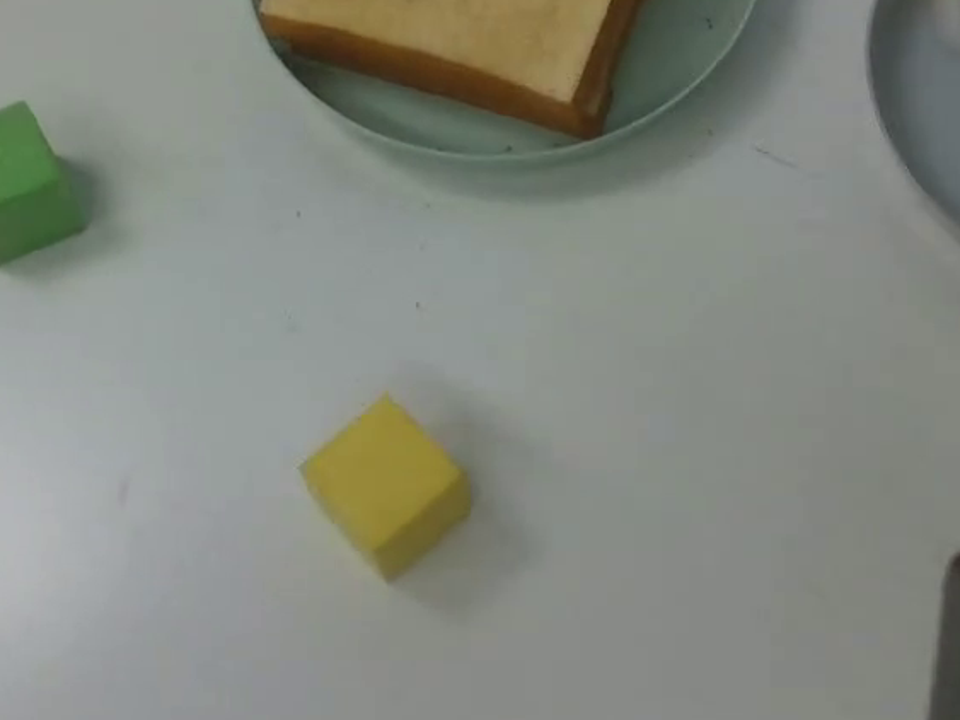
(1) Filling the blank in 'the yellow block at [386, 485] is to the ___ of the green block at [5, 181]', which word makes it false, right or left?
Solution: left
(2) Would lifting the green block at [5, 181] straight up in the picture leave it on the left side of the image?
Solution: yes
